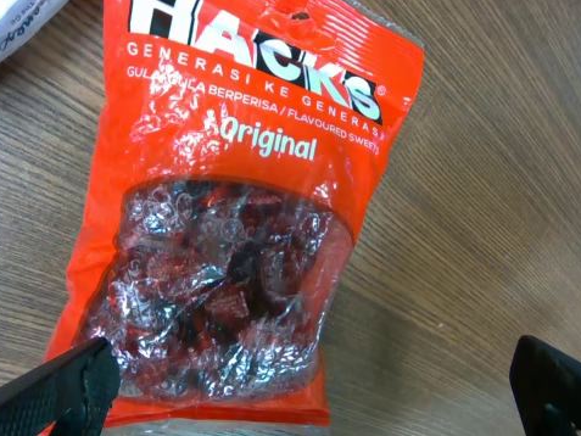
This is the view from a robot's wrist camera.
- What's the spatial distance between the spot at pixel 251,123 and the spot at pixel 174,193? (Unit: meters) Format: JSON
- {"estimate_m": 0.029}
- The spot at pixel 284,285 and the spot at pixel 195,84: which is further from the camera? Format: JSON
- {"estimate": "spot at pixel 284,285"}
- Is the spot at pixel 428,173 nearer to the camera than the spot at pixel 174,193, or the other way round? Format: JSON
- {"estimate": "spot at pixel 174,193"}
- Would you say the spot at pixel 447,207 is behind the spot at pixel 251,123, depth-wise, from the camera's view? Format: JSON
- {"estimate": true}
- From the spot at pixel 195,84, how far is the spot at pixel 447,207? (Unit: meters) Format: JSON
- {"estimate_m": 0.148}
